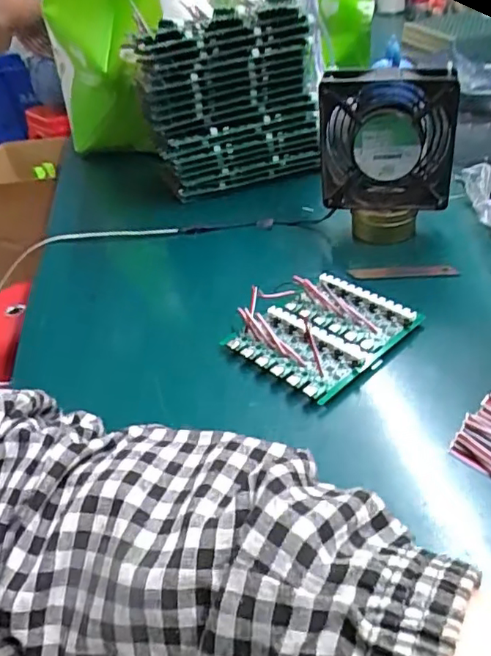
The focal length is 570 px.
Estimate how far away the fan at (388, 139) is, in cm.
51.0
